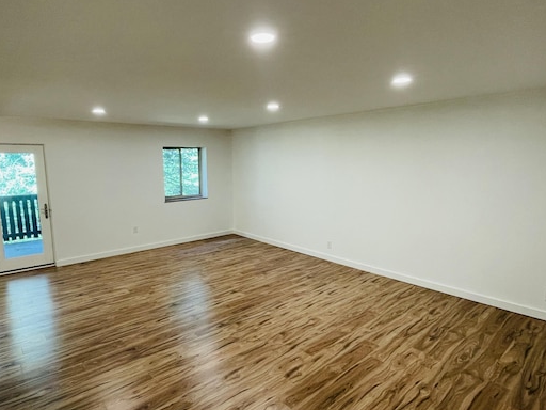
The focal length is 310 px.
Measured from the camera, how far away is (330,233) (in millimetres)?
5326

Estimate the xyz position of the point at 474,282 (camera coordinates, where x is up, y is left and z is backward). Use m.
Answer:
(-0.94, -2.41, -3.88)

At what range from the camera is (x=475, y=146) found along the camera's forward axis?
147 inches

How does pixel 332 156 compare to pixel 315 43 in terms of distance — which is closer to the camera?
pixel 315 43

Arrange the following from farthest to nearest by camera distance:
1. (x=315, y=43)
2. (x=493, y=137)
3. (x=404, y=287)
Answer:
1. (x=404, y=287)
2. (x=493, y=137)
3. (x=315, y=43)

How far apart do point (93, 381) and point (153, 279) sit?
216 centimetres

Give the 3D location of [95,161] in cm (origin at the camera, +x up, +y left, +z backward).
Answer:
(76, 311, -513)

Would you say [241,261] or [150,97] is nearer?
[150,97]

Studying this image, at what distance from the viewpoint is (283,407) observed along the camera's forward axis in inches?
84.3

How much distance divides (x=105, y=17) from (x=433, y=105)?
3.82 meters

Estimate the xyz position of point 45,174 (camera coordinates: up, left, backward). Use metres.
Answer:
(0.49, 3.64, -4.62)

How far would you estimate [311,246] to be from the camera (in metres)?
5.64

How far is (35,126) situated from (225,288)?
152 inches

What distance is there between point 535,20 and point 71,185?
573cm

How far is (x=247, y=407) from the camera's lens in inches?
83.8

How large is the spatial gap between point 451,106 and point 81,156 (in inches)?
217

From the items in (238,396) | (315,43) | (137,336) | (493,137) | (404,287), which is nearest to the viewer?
(315,43)

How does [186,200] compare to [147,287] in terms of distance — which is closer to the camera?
[147,287]

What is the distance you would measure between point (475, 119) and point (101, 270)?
5.55m

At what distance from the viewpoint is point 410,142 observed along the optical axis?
4.25 metres

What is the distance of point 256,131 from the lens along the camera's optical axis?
6402mm

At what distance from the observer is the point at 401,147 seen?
4334 mm

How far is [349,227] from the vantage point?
5033 millimetres
